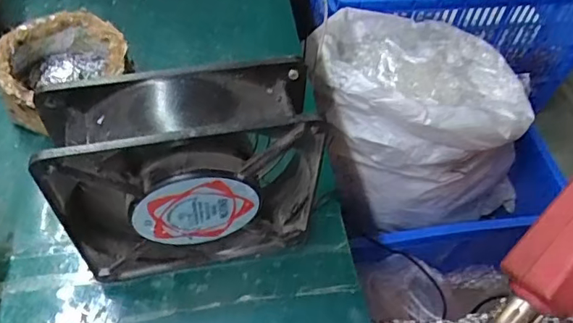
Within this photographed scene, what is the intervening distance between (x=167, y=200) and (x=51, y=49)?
7.95 inches

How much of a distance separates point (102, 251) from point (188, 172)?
7.9 centimetres

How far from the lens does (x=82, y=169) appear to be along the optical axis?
0.200 meters

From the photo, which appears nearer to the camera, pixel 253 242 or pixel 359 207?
pixel 253 242

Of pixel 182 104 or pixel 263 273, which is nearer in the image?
pixel 182 104

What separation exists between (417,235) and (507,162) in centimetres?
31.7

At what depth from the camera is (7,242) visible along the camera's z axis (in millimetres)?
291

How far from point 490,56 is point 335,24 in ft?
1.153

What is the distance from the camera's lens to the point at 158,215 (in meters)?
0.237

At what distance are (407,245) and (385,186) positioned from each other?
111 millimetres

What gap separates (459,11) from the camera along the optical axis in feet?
3.661

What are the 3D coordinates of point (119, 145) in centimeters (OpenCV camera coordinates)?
(-6.4, -0.6, 19.2)

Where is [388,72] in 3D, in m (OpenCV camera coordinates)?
(0.172, -0.150, 0.842)

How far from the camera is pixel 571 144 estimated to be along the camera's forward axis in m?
1.410

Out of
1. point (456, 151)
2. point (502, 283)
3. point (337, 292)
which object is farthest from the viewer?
point (502, 283)

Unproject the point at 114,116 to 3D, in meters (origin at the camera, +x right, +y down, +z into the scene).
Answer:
(-0.072, -0.019, 0.210)

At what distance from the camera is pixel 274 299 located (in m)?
0.285

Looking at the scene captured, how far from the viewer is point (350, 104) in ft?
2.608

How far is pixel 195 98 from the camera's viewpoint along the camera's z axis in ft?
0.692

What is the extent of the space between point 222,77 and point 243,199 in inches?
2.41

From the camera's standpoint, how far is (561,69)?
4.353 feet

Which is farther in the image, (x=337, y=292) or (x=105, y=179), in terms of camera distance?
(x=337, y=292)

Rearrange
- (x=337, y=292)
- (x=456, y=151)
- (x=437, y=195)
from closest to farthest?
(x=337, y=292), (x=456, y=151), (x=437, y=195)
